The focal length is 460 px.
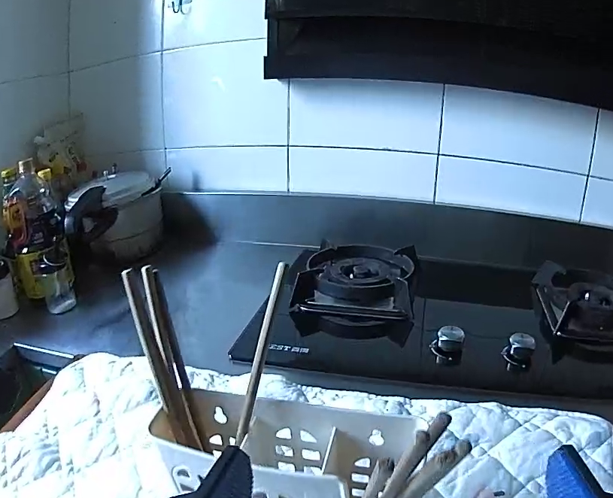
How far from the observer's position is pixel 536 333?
0.683 m

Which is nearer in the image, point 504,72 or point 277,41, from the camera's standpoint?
point 504,72

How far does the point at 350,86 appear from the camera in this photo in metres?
0.942

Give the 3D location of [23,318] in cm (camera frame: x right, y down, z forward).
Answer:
(-58.1, 10.9, 80.9)

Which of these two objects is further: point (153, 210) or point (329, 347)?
point (153, 210)

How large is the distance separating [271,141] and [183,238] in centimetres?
32.8

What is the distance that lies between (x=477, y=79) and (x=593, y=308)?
47.4cm

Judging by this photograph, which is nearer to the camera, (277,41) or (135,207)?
(277,41)

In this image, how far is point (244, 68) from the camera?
991 millimetres

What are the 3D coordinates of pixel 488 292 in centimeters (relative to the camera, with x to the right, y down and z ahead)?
(34.2, 7.7, 82.4)

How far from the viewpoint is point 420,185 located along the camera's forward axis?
0.973 m

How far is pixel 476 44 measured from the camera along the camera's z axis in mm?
779

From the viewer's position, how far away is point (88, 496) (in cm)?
39.4

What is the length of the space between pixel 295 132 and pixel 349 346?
534 millimetres

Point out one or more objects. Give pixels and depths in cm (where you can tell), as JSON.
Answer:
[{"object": "white slotted utensil holder", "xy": [308, 497], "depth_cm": 26.5}, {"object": "black gas hob", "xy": [473, 324]}]

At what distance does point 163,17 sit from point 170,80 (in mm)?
166

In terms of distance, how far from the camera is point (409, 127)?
93.7cm

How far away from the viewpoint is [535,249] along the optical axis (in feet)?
2.986
